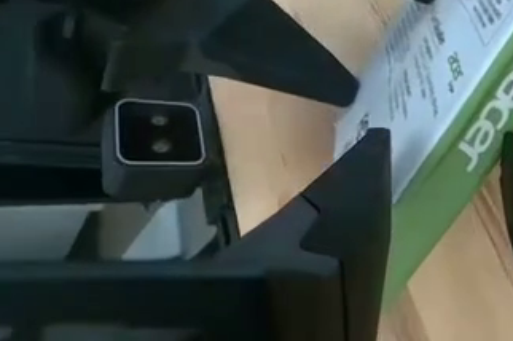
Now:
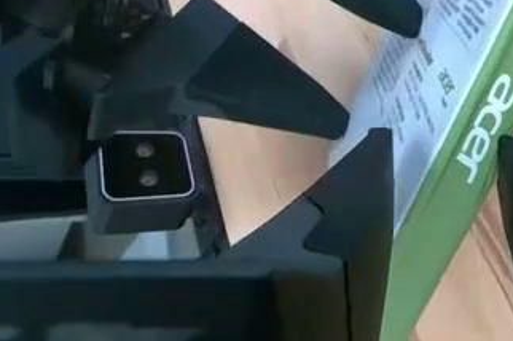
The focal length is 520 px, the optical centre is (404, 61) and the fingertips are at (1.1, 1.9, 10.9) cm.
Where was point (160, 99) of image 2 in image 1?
[174, 57]
